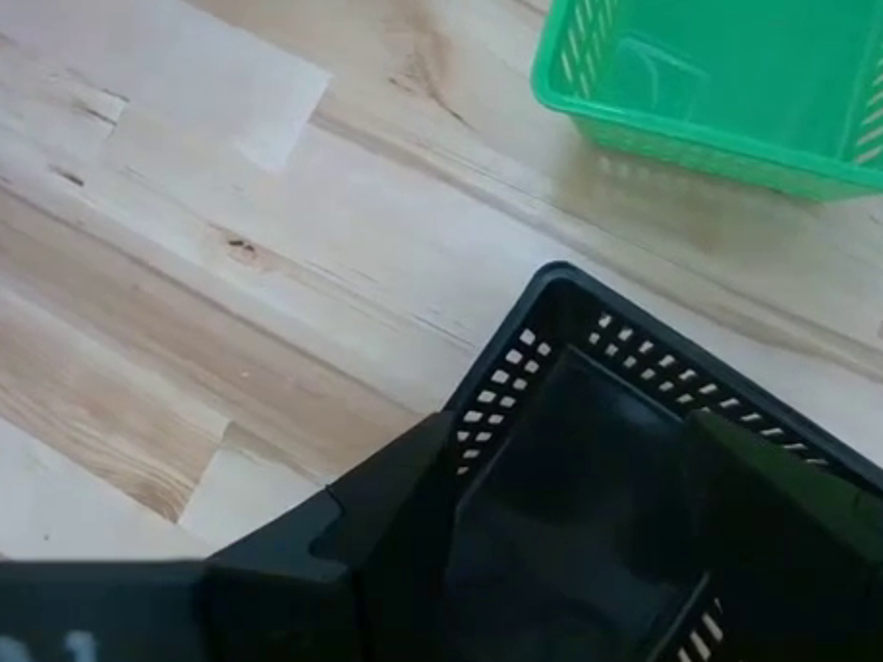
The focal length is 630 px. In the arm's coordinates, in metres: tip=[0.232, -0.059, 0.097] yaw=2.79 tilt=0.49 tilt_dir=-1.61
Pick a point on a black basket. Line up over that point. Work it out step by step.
Black basket: pixel (555, 394)
Going straight down, the gripper lands at: (594, 419)
Offset right in the picture ~ -0.014 m
Offset up in the picture ~ 0.009 m
Picture right, in the arm's axes = (cos(yaw), sin(yaw)) = (cos(2.79), sin(2.79)) = (-0.939, 0.344)
Picture up, in the arm's axes = (-sin(yaw), cos(yaw)) = (-0.344, -0.939)
Move = offset right * picture right + offset up * picture up = -0.014 * (-0.939, 0.344) + 0.009 * (-0.344, -0.939) = (0.010, -0.013) m
Target = tip + move = (0.232, -0.059) + (0.010, -0.013) = (0.242, -0.072) m
Distance to move = sqrt(0.010**2 + (-0.013)**2) = 0.016 m
Lined up before the move (within 0.02 m)? 0.016 < 0.02, so yes
